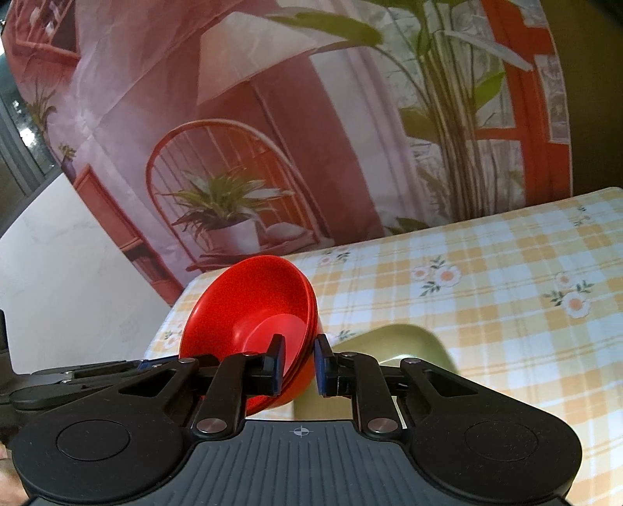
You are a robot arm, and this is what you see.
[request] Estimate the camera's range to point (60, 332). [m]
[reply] 0.837 meters.
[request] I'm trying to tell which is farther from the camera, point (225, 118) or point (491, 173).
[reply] Point (225, 118).
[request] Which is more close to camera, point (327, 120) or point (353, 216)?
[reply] Point (327, 120).
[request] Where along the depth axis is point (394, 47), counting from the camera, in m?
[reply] 0.310 meters.
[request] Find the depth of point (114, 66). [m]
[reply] 0.418 meters.
